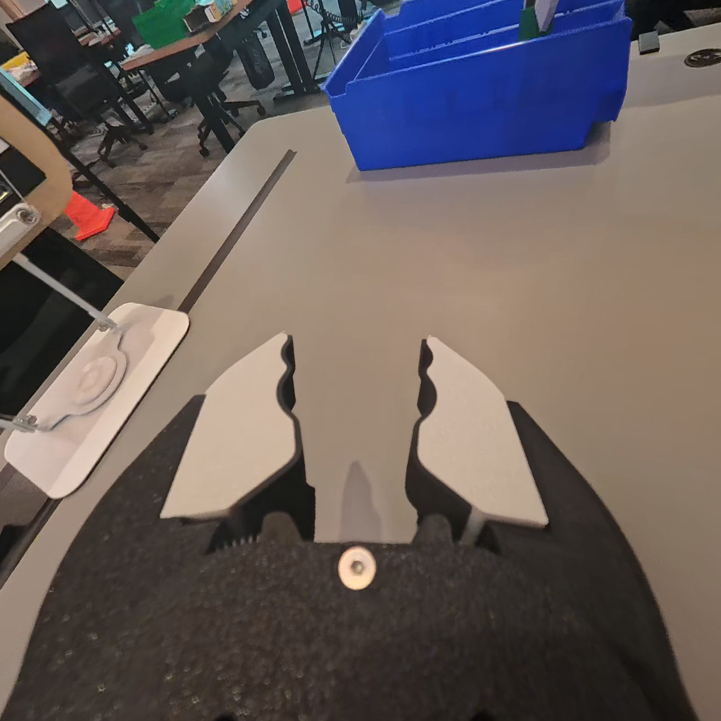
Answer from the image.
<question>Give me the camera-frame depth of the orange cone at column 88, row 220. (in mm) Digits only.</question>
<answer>2493</answer>
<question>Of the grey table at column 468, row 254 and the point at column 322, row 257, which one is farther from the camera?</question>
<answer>point at column 322, row 257</answer>
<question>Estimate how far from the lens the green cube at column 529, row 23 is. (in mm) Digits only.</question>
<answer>312</answer>
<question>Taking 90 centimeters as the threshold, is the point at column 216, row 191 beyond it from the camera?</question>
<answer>no</answer>
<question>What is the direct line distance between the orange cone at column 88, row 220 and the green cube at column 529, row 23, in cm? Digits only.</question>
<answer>335.6</answer>
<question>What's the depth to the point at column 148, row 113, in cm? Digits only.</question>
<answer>379.7</answer>
